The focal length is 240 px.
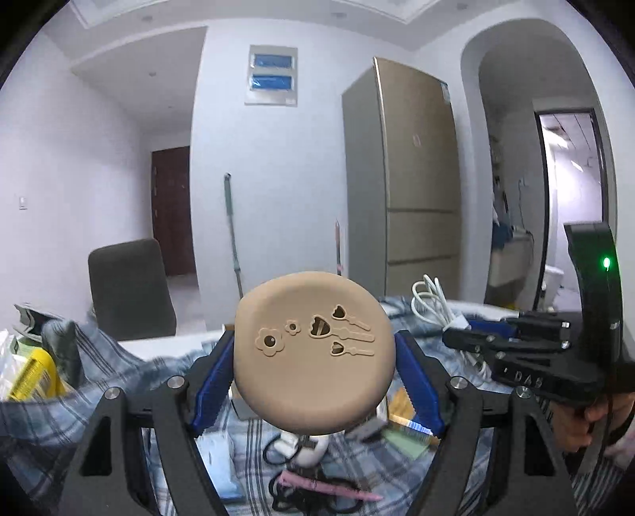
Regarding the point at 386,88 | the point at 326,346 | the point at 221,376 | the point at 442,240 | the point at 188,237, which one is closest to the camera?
the point at 221,376

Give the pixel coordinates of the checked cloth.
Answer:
(99, 349)

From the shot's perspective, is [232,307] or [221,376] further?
[232,307]

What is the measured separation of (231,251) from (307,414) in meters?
1.37

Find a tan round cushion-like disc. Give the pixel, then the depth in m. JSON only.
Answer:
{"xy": [313, 349], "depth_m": 0.107}

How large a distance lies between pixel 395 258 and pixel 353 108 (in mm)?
923

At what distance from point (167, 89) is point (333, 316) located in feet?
10.05

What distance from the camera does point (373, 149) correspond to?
109.7 cm

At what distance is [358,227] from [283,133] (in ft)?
2.39

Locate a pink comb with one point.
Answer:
(329, 490)

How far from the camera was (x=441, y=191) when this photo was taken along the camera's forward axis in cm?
112.7

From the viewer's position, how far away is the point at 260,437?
0.22 metres

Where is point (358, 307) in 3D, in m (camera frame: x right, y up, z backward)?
(0.021, -0.020, -0.119)

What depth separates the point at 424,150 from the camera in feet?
3.42

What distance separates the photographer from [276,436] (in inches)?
8.61

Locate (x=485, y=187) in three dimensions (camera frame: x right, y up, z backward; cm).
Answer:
(117.9, 55.9, -133.9)

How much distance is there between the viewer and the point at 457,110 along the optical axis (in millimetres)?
1246

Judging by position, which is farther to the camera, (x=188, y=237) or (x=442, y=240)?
(x=188, y=237)

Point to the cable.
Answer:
(432, 305)

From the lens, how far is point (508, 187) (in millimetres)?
1927

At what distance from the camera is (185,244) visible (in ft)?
11.75
